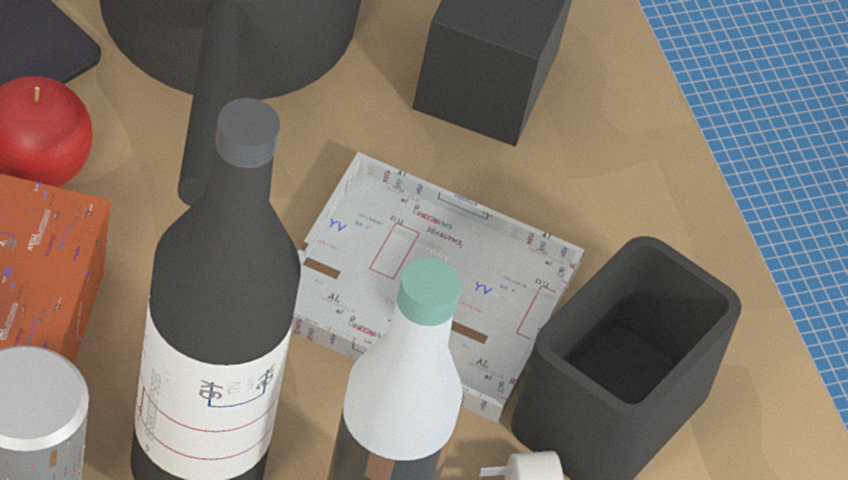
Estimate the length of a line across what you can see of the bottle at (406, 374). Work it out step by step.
Real span ≈ 5.7 cm
Edge pixels: (355, 363), (461, 386)
Span in pixels = sqrt((461 - 355)^2 + (386 - 363)^2) = 108 px
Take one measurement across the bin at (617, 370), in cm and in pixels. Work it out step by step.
Real span ≈ 14.0 cm
Edge pixels: (543, 451), (708, 272)
Span in pixels = sqrt((708 - 543)^2 + (451 - 272)^2) = 243 px
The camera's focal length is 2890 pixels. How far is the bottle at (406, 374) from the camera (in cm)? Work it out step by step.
Depth = focal length * real span / span in pixels = 2890 * 5.7 / 108 = 152.5 cm
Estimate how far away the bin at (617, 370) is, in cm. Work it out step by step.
Depth = focal length * real span / span in pixels = 2890 * 14.0 / 243 = 166.5 cm
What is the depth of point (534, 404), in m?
1.636
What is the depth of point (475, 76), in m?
1.769
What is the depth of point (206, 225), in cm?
143.9
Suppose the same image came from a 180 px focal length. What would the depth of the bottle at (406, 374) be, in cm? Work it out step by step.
Depth = focal length * real span / span in pixels = 180 * 5.7 / 108 = 9.5 cm
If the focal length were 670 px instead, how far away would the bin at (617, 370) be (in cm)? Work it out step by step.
Depth = focal length * real span / span in pixels = 670 * 14.0 / 243 = 38.6 cm
